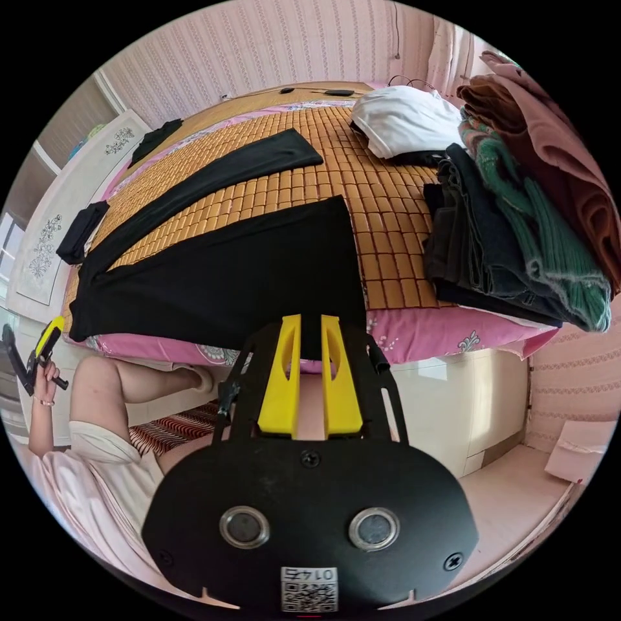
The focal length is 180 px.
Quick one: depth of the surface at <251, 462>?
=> Maybe 4.2 cm.
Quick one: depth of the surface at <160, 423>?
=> Maybe 39.9 cm.
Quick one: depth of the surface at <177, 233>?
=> Maybe 37.1 cm.
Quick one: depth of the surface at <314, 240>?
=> Maybe 30.2 cm.
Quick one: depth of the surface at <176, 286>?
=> Maybe 31.9 cm.
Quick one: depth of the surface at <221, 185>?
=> Maybe 38.5 cm.
